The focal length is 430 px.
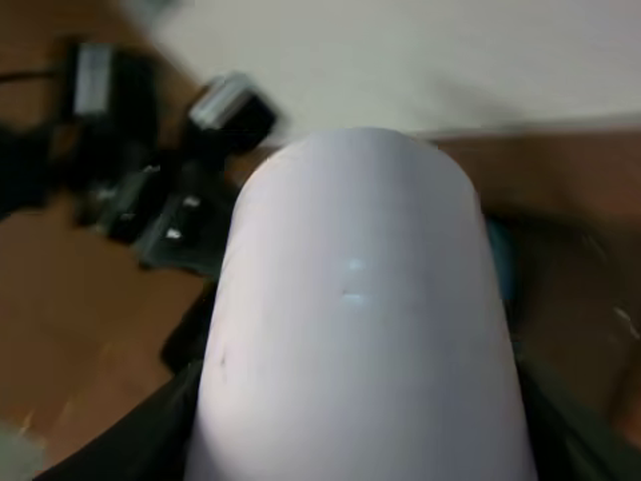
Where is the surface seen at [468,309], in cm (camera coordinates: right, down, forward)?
(2.8, 1.3, 8.2)

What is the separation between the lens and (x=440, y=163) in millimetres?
101

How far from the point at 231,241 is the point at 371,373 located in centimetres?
4.9

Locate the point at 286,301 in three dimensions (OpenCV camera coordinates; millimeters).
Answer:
(-6, 11, 80)

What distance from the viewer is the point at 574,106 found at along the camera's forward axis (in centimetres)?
48.1

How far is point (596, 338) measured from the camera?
34.7cm

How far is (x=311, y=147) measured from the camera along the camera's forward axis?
0.10 metres

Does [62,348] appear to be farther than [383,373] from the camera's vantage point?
Yes

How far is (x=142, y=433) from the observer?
0.07 m

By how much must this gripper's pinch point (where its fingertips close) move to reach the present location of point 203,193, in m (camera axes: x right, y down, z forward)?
(-0.075, -0.062, 0.167)

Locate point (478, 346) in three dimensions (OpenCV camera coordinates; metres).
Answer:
(0.029, 0.020, 0.079)

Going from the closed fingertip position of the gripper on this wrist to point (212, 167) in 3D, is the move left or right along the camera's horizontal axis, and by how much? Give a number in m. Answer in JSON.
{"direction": "left", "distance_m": 0.077}

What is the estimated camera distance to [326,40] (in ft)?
2.13

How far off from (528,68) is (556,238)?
0.20 metres

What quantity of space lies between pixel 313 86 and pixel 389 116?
0.15 metres

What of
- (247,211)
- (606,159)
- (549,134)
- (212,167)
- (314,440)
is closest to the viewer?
(314,440)

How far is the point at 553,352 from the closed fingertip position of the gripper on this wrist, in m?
0.34

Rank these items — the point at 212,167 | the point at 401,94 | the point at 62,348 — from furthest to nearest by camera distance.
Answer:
the point at 62,348
the point at 401,94
the point at 212,167

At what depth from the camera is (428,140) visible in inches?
26.98

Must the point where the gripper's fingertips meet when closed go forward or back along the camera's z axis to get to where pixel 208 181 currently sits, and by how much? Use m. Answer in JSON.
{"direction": "forward", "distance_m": 0.168}

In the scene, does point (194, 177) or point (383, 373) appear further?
point (194, 177)

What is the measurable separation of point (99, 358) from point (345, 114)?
0.75m

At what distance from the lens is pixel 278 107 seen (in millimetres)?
913

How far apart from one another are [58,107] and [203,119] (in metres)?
0.10

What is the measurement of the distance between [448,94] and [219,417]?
594mm

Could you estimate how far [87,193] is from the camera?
0.31 meters
